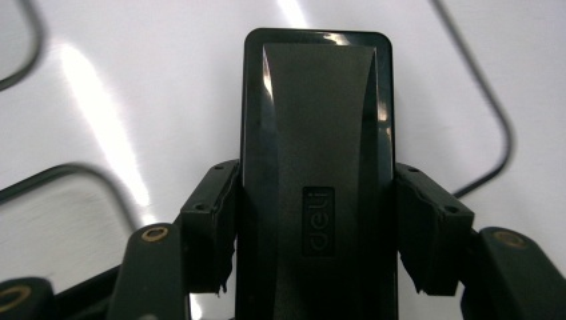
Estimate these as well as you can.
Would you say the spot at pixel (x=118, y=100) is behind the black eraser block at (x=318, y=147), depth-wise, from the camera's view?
Yes.

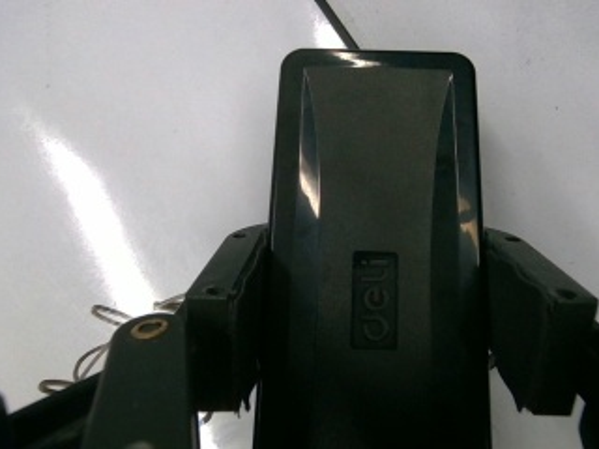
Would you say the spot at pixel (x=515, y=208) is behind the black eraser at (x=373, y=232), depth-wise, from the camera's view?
Yes.

